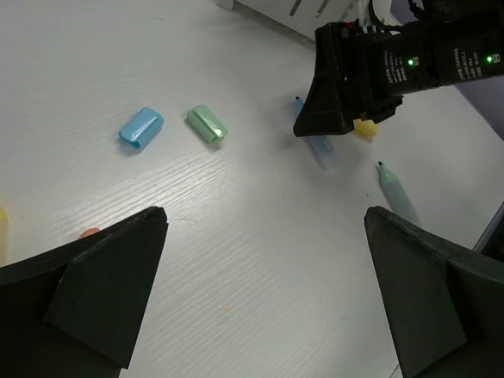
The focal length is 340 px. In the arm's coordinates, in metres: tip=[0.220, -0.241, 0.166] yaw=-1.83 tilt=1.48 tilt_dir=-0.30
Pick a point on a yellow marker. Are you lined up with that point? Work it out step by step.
Yellow marker: at (3, 213)
Going straight down, the gripper lands at: (194, 294)
Gap right in the image ≈ -0.142 m
Gap up in the image ≈ 0.039 m
Image right, in the arm's axes = (cos(yaw), sin(yaw)) = (cos(-1.83), sin(-1.83)) = (-0.256, -0.967)
Image up, in the arm's axes = (-sin(yaw), cos(yaw)) = (0.967, -0.256)
Move = gap right × image right + gap up × image up = -0.142 × (-0.256, -0.967) + 0.039 × (0.967, -0.256) = (0.074, 0.127) m
Goal = tip + move = (0.220, -0.241) + (0.074, 0.127) = (0.294, -0.114) m
Distance to move = √(0.074² + 0.127²) = 0.147 m
Lined up (within 0.02 m)? 0.147 ≥ 0.02, so no
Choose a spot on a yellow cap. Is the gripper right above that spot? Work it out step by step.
Yellow cap: at (370, 130)
Going straight down, the gripper lands at: (194, 294)
Gap right in the image ≈ 0.197 m
Gap up in the image ≈ 0.221 m
Image right, in the arm's axes = (cos(yaw), sin(yaw)) = (cos(-1.83), sin(-1.83)) = (-0.256, -0.967)
Image up, in the arm's axes = (-sin(yaw), cos(yaw)) = (0.967, -0.256)
Move = gap right × image right + gap up × image up = 0.197 × (-0.256, -0.967) + 0.221 × (0.967, -0.256) = (0.163, -0.247) m
Goal = tip + move = (0.220, -0.241) + (0.163, -0.247) = (0.383, -0.488) m
Distance to move = √(0.163² + (-0.247)²) = 0.296 m
Lined up (within 0.02 m)? 0.296 ≥ 0.02, so no
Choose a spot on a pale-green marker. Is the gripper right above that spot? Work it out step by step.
Pale-green marker: at (401, 205)
Going straight down, the gripper lands at: (194, 294)
Gap right in the image ≈ 0.230 m
Gap up in the image ≈ 0.122 m
Image right, in the arm's axes = (cos(yaw), sin(yaw)) = (cos(-1.83), sin(-1.83)) = (-0.256, -0.967)
Image up, in the arm's axes = (-sin(yaw), cos(yaw)) = (0.967, -0.256)
Move = gap right × image right + gap up × image up = 0.230 × (-0.256, -0.967) + 0.122 × (0.967, -0.256) = (0.059, -0.254) m
Goal = tip + move = (0.220, -0.241) + (0.059, -0.254) = (0.279, -0.495) m
Distance to move = √(0.059² + (-0.254)²) = 0.261 m
Lined up (within 0.02 m)? 0.261 ≥ 0.02, so no
